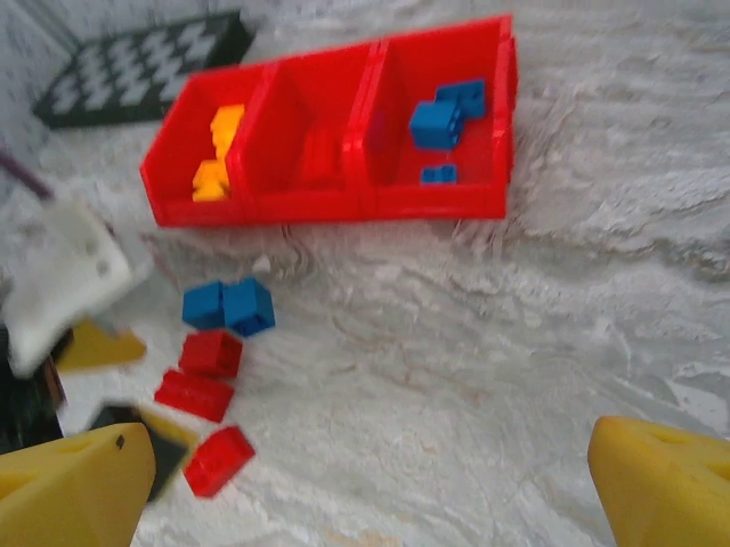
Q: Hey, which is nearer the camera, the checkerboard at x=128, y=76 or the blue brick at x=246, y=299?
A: blue brick
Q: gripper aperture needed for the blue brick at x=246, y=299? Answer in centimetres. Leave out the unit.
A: 4.1
